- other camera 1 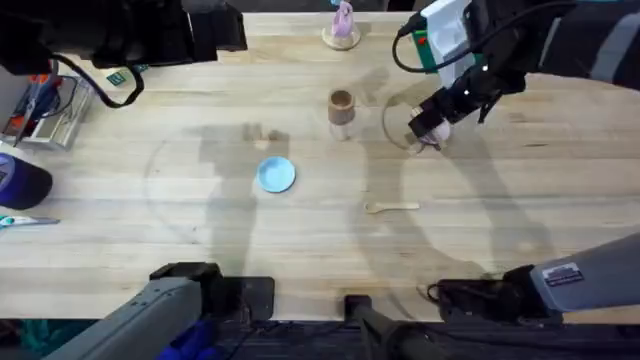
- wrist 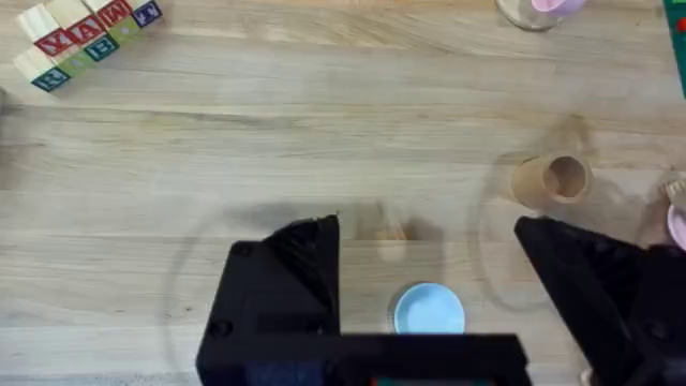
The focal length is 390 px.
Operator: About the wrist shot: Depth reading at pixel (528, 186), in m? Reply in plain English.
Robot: From the lens, pixel (528, 186) is about 0.44 m away.
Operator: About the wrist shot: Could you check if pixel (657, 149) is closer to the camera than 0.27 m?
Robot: no
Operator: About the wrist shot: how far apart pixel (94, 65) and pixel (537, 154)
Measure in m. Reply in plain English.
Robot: The distance from pixel (94, 65) to pixel (537, 154) is 0.53 m.
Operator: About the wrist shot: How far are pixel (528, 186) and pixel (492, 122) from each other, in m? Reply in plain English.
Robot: The straight-line distance between pixel (528, 186) and pixel (492, 122) is 0.09 m.
